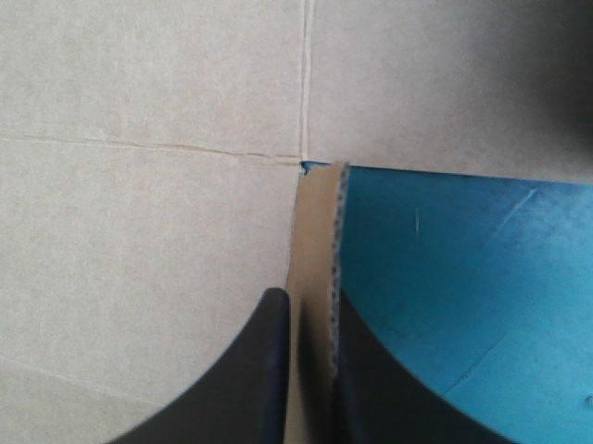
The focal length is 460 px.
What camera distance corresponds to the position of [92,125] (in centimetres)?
19.5

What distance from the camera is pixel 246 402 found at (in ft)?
0.230

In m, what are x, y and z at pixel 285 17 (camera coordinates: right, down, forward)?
(-0.004, -0.066, 0.165)

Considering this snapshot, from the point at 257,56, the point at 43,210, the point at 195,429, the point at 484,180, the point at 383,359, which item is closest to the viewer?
the point at 195,429

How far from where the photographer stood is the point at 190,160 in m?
0.182

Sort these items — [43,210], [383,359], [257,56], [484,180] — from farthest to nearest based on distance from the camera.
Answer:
[43,210] → [257,56] → [484,180] → [383,359]

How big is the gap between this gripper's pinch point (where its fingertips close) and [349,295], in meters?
0.048

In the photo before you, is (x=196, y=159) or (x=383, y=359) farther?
(x=196, y=159)

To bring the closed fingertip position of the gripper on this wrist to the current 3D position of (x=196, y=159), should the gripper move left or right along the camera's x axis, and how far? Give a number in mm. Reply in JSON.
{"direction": "left", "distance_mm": 40}

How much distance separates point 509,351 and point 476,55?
0.097m

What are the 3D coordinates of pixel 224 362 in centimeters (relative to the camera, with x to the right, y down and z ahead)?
(-1.3, 2.9, 8.3)

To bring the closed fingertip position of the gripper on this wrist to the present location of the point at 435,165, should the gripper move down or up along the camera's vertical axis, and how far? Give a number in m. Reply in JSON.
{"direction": "up", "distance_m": 0.044}

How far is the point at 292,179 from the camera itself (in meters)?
0.169

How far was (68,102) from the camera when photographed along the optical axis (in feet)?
0.649

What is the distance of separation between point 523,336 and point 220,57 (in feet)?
0.471

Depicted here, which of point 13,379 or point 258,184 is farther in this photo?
point 13,379

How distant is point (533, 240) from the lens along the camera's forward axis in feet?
0.478

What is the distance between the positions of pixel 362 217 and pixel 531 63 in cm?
7.1

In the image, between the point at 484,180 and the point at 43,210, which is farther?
the point at 43,210

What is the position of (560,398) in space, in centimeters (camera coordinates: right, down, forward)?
(8.4, 6.3, 14.7)

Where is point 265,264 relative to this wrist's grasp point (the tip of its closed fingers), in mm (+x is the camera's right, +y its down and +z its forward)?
(-13, -8, 53)

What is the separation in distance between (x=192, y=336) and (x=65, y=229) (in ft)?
0.246

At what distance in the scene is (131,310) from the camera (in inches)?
7.75

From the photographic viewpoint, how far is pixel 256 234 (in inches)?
6.91

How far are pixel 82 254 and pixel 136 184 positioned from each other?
0.141 ft

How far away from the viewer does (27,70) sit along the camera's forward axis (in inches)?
8.01
